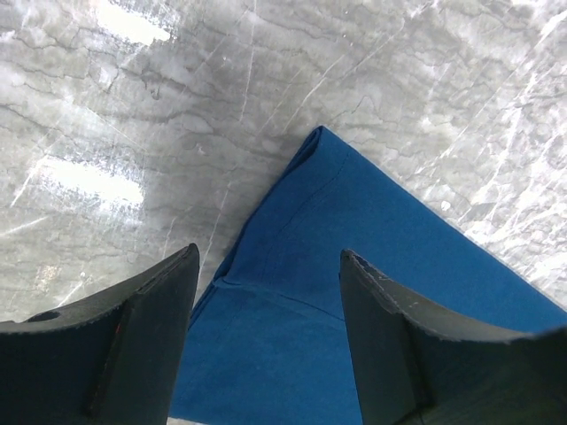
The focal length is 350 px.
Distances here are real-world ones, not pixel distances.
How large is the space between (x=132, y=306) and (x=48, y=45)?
0.126 m

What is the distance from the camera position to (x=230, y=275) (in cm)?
20.3

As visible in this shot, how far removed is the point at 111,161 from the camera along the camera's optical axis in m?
0.167

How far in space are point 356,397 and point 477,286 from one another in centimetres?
13.0

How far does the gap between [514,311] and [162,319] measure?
0.294 m

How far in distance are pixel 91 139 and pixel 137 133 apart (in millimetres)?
21

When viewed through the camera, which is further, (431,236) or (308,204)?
(431,236)

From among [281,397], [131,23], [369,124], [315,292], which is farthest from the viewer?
[281,397]

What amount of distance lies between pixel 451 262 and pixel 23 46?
269mm

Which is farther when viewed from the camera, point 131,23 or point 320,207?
point 320,207

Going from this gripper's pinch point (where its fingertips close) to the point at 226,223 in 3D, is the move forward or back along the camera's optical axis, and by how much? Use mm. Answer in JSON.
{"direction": "forward", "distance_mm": 45}

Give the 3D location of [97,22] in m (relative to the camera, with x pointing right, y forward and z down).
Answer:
(-0.078, 0.145, -0.081)

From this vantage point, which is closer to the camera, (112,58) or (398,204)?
(112,58)

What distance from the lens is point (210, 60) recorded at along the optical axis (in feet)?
0.529

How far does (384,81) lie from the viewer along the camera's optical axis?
18.6 cm

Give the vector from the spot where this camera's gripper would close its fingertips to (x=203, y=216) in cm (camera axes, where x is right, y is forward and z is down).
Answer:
(-3.7, 4.0, -1.7)

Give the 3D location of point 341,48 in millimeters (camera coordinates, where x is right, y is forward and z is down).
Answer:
(30, 174, -84)

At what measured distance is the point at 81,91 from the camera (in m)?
0.153

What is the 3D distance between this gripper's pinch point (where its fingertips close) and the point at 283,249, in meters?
0.060

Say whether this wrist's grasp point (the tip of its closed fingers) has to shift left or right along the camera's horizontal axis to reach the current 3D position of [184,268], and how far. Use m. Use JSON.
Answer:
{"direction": "left", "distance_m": 0.031}

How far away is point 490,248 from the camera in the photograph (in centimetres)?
25.5

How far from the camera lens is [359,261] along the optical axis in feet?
0.414

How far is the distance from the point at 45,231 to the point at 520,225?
12.05 inches

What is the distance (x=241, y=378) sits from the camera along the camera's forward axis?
0.790 ft

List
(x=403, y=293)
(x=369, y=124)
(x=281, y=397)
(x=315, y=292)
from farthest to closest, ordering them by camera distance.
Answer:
(x=281, y=397)
(x=315, y=292)
(x=369, y=124)
(x=403, y=293)

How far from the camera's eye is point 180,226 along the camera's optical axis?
0.188 metres

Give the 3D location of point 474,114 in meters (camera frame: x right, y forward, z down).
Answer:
(0.116, 0.208, -0.061)
